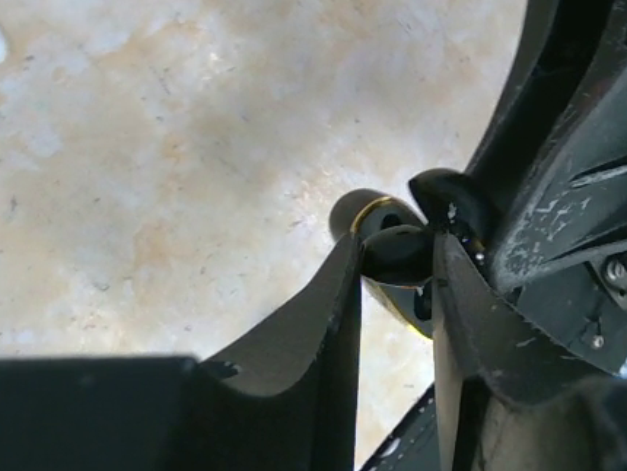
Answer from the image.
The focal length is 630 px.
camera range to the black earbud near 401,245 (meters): 0.148
